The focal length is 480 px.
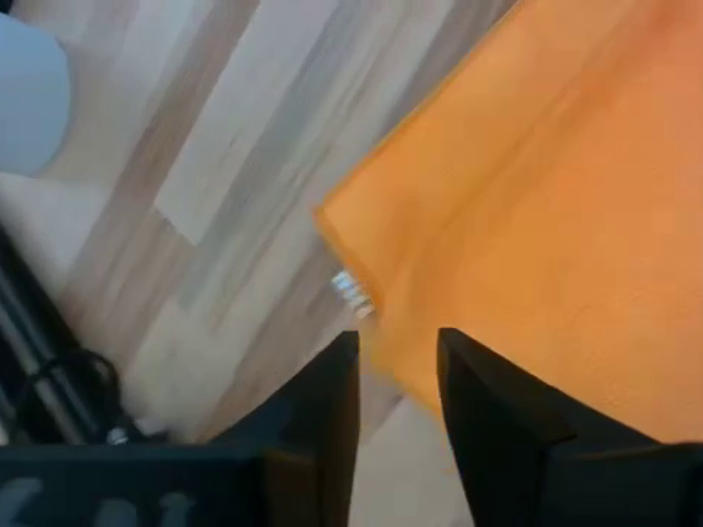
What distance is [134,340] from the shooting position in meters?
0.260

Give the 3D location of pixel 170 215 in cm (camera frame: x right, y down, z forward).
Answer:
(-9.6, -2.5, 25.1)

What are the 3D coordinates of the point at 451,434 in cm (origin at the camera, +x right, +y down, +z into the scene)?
(2.0, 3.4, 9.3)

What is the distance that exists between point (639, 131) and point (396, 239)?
0.089m

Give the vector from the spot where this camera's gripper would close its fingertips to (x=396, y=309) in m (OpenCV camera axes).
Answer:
(0.007, -0.002, 0.077)

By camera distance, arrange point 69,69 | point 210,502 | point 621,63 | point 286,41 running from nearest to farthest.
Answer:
point 210,502, point 621,63, point 286,41, point 69,69

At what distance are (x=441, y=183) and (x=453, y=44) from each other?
54 millimetres

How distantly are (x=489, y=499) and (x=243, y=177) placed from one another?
0.188 m

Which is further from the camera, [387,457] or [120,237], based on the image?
[120,237]

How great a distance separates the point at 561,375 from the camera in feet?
0.516

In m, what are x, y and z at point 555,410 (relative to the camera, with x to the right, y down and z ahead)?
(0.029, 0.021, 0.066)

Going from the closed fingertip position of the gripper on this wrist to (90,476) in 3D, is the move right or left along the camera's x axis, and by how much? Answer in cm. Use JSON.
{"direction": "left", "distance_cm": 3.0}

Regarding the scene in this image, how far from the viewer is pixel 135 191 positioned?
0.869 feet

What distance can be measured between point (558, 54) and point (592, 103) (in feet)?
0.068

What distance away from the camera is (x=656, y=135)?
14.7cm

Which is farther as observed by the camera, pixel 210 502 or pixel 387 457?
pixel 387 457

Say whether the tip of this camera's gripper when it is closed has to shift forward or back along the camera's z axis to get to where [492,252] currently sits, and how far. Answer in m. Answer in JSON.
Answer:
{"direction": "forward", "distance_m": 0.061}

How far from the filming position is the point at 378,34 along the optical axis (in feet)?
0.648

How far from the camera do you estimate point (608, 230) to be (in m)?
0.153

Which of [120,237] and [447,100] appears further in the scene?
[120,237]

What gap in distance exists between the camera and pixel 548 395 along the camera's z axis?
0.071 m

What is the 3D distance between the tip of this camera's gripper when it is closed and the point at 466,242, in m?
0.078

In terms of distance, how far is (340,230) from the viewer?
20.0 centimetres

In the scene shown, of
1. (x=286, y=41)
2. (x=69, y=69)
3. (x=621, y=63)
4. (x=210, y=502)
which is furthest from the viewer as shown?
(x=69, y=69)

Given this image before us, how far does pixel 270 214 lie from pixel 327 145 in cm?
4.1

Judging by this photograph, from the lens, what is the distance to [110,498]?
0.036 meters

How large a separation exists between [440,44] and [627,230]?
0.098 m
